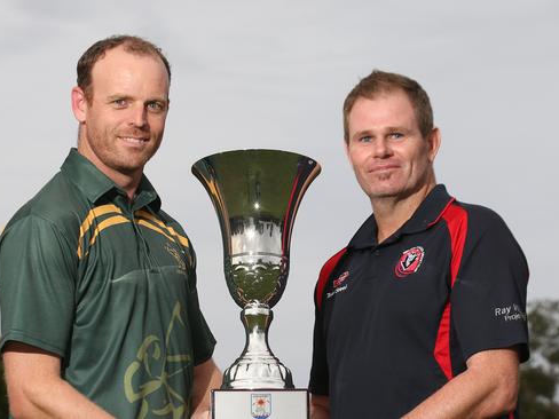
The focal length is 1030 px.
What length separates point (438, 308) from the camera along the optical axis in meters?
4.89

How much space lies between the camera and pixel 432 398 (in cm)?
467

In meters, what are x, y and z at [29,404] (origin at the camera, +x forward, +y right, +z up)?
(4.58, -1.11, -0.87)

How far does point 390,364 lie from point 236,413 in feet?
2.53

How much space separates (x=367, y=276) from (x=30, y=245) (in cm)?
170

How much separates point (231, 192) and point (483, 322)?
146 centimetres

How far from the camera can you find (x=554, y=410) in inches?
2071

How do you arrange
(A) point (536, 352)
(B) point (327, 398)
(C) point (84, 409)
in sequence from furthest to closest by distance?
(A) point (536, 352) > (B) point (327, 398) > (C) point (84, 409)

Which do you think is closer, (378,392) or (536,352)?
(378,392)

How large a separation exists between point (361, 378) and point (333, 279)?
2.50 ft

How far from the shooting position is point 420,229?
16.8ft

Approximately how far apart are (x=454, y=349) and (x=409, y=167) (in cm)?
95

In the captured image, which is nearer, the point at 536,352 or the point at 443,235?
the point at 443,235

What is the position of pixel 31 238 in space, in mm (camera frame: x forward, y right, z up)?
(4670, -1123, -132)

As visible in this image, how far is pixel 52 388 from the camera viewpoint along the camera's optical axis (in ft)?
14.9

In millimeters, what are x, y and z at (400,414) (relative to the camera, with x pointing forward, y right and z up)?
(4851, 566, -963)

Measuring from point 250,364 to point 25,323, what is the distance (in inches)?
44.9

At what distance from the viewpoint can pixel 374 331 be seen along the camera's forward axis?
5014 mm

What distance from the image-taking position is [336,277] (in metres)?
5.61

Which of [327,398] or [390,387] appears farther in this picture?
[327,398]

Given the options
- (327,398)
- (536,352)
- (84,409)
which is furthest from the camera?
(536,352)

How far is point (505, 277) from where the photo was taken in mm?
4814

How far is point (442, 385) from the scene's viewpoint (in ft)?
15.8
